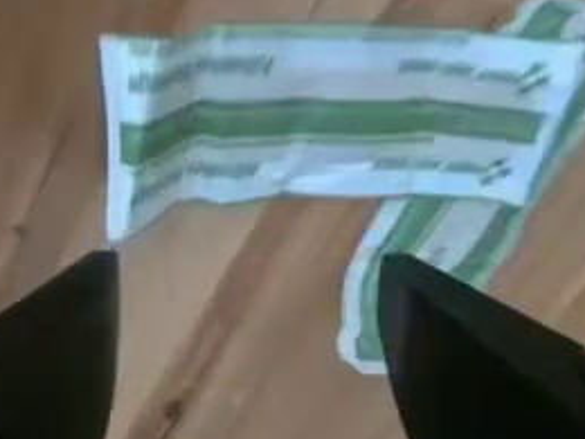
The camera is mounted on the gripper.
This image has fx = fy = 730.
| viewer distance to point (347, 246) | 0.154 m. |
| range to point (120, 79) | 0.116 m. |
| the green-and-white strip at pixel (329, 120) vs point (561, 187) farther | Point (561, 187). |
